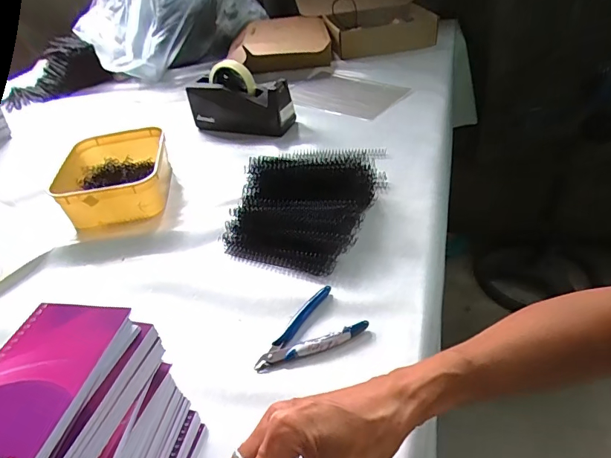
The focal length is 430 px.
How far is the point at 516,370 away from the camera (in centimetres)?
29.3

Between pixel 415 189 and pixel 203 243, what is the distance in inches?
12.58

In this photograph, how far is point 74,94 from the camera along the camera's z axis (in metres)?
1.172

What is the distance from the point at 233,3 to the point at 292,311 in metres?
1.092

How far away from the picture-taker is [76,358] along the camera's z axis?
27.7 cm

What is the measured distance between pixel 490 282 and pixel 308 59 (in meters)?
1.058

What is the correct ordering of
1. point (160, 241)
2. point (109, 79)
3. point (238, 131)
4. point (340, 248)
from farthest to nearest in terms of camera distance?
point (109, 79)
point (238, 131)
point (160, 241)
point (340, 248)

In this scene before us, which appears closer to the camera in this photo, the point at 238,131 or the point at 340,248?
the point at 340,248

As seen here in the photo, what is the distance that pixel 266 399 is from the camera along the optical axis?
0.392 metres

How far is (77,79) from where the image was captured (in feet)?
3.881

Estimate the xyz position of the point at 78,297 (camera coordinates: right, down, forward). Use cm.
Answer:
(-28.1, 8.4, 52.7)

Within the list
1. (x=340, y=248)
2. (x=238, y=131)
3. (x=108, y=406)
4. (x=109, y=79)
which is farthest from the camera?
(x=109, y=79)

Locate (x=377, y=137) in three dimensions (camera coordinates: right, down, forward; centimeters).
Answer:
(13.7, -17.4, 80.5)

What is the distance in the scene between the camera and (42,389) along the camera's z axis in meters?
0.261

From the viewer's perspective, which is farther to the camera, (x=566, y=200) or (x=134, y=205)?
(x=566, y=200)

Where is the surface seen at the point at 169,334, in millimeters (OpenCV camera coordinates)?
(-150, 116, 468)

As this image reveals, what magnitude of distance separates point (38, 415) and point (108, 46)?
3.553ft

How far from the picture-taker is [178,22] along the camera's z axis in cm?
107.8

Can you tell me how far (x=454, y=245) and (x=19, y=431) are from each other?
5.561 ft

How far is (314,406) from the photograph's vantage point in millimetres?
246

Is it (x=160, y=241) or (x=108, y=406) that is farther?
(x=160, y=241)

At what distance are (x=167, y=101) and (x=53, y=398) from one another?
919 millimetres

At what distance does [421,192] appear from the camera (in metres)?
0.637
